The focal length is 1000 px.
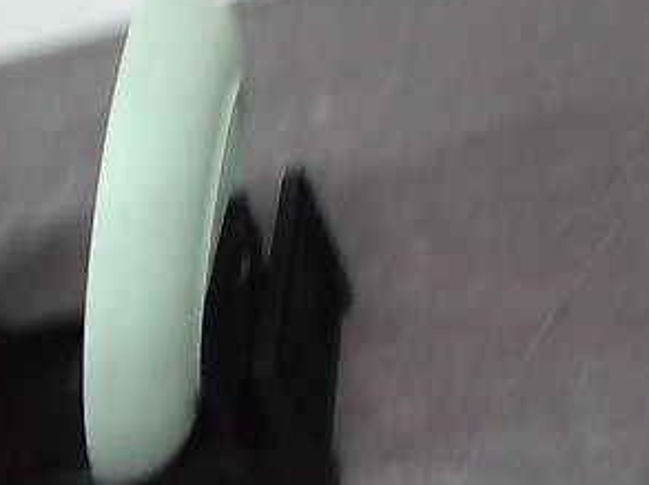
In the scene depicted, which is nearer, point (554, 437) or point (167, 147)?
point (167, 147)

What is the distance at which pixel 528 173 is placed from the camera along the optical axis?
500 millimetres

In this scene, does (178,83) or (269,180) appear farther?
(269,180)

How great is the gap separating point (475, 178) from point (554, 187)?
0.042 metres

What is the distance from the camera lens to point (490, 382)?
407mm

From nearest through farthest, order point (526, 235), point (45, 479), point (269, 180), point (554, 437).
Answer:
point (554, 437), point (45, 479), point (526, 235), point (269, 180)

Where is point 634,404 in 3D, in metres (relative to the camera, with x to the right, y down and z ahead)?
(0.117, 0.061, 0.378)

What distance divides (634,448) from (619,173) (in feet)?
0.527

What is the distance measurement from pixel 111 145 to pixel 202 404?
0.117 metres

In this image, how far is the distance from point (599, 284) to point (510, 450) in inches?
3.64

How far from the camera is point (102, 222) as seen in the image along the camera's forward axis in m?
0.283

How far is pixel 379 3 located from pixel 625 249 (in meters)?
0.305

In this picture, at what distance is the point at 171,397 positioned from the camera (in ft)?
1.058

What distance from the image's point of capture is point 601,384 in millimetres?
390

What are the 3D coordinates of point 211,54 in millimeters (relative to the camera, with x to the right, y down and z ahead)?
(-36, -60, 325)

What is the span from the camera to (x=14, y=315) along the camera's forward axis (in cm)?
53.7

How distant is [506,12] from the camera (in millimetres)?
622

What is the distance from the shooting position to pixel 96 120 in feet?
2.221

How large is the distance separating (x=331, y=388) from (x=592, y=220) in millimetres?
145

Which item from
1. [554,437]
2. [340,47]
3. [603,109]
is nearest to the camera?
[554,437]

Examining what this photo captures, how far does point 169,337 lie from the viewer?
30.7 cm

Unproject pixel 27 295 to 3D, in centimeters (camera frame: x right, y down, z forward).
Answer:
(-16.3, 2.9, 54.8)

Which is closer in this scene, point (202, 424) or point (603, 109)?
point (202, 424)
